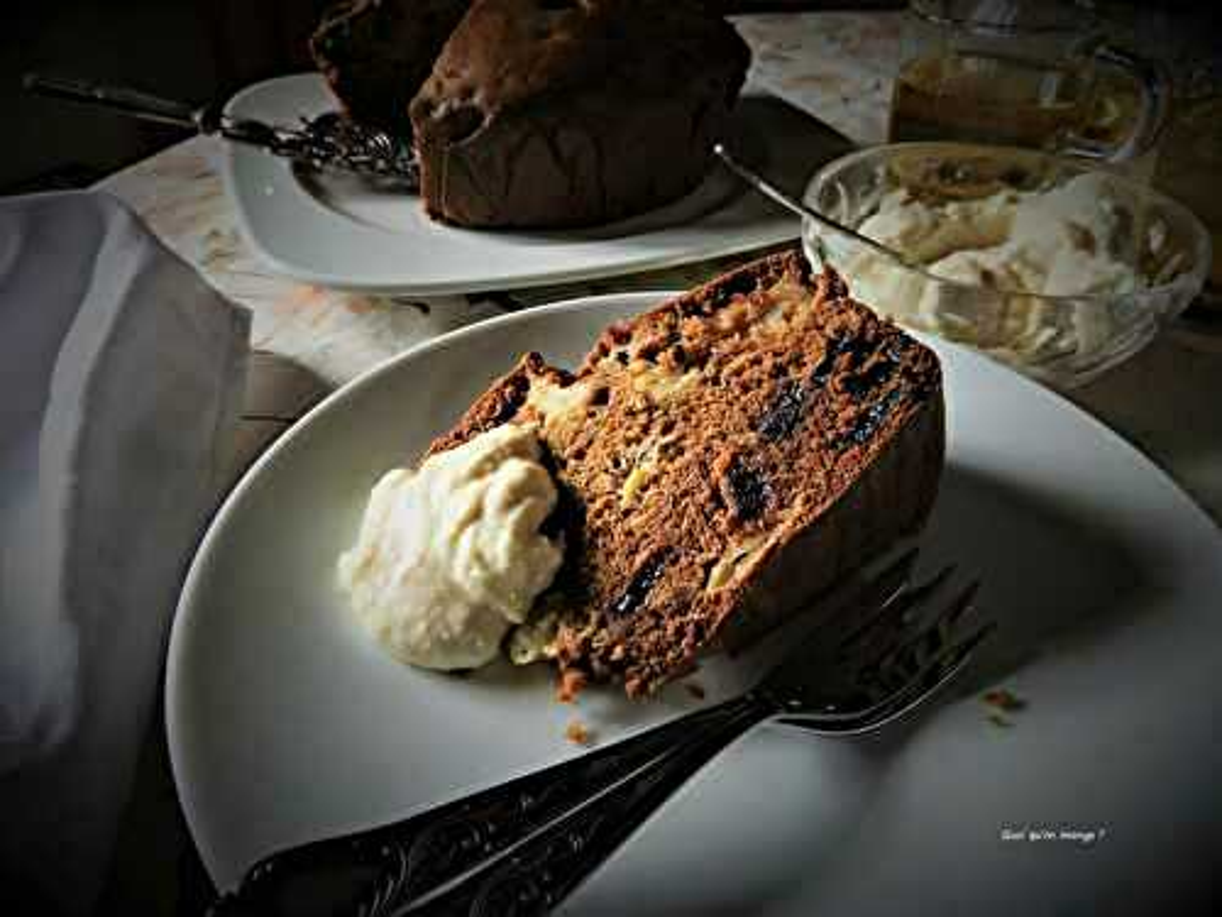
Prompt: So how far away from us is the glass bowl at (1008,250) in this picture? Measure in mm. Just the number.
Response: 530

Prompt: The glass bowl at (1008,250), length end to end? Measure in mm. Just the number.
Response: 128

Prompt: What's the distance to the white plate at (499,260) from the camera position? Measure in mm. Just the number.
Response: 586

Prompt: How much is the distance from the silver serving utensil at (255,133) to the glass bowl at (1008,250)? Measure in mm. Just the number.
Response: 294

